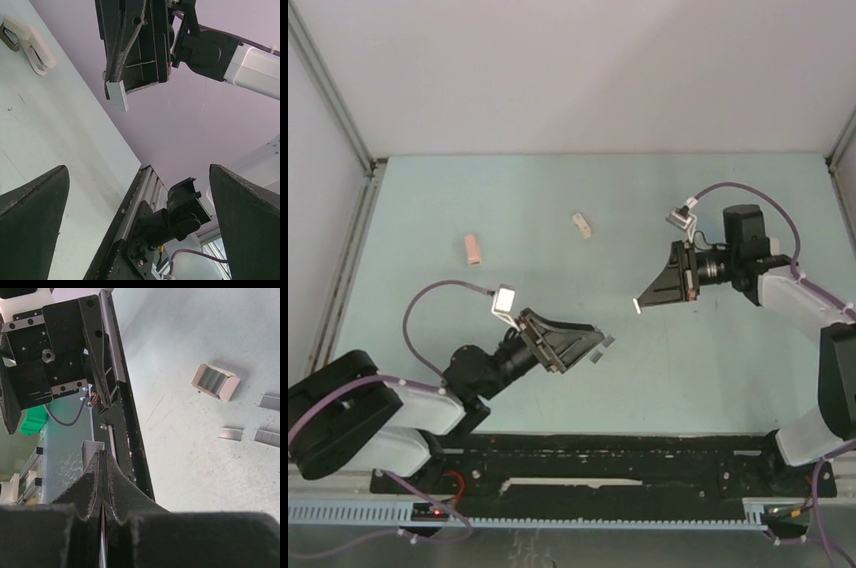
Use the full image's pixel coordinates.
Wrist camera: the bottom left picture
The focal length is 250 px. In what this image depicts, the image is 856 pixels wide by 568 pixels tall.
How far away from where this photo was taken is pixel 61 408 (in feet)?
2.723

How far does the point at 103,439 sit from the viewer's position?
534 millimetres

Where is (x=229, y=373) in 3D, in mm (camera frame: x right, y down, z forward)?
(103, -63, 308)

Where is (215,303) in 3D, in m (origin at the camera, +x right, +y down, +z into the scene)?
(0.103, -0.172, 0.361)

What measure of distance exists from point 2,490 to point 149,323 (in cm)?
91.7

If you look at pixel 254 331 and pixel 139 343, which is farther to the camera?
pixel 139 343

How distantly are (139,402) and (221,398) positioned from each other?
187 mm

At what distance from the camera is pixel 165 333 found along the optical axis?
17.30 inches

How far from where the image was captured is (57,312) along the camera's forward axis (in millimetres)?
252

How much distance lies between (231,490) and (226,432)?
65 millimetres

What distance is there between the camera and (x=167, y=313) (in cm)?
44.7

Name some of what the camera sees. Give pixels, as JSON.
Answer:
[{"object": "staples", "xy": [92, 447]}]

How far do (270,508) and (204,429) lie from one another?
0.116 m

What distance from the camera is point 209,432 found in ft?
1.067

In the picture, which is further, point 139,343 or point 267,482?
point 139,343

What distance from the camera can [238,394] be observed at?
30.5 cm

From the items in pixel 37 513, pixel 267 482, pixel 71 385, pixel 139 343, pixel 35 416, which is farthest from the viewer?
pixel 35 416

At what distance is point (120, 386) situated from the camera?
20.83 inches
